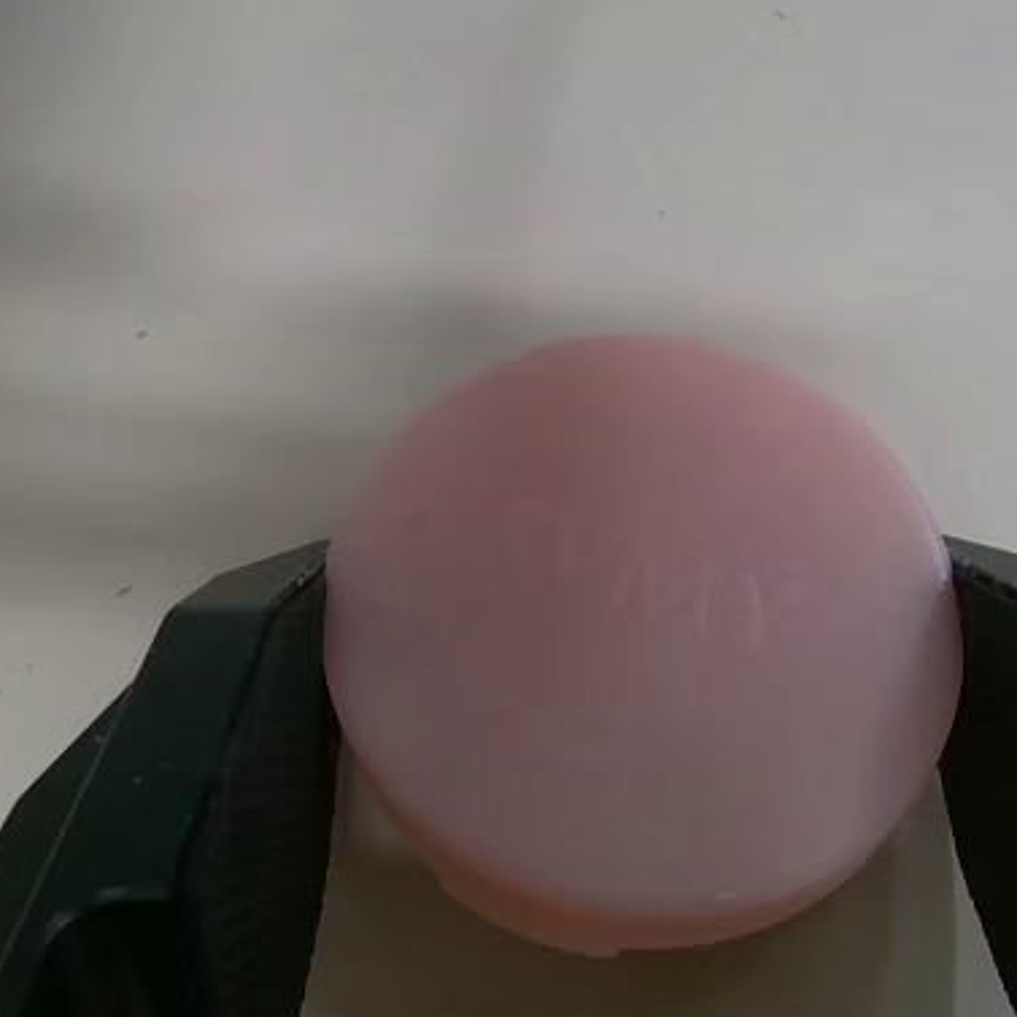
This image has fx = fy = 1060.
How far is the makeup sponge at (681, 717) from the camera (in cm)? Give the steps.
Actual span ≈ 4.7 cm
Edges: (505, 364), (782, 919)
Span in the image = √((782 - 505)² + (919 - 364)²) = 620 px
Depth = focal length · actual span / span in the image = 1060 · 4.7 / 620 = 8.0 cm
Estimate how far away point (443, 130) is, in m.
0.137
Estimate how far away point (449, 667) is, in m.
0.077
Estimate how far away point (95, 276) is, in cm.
12.3
